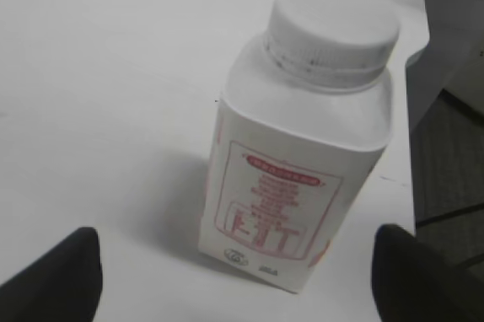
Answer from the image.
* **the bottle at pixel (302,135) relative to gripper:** Right 2 centimetres; up 3 centimetres; forward 1 centimetre
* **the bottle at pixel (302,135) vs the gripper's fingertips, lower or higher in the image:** Higher
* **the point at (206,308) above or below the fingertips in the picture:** Below
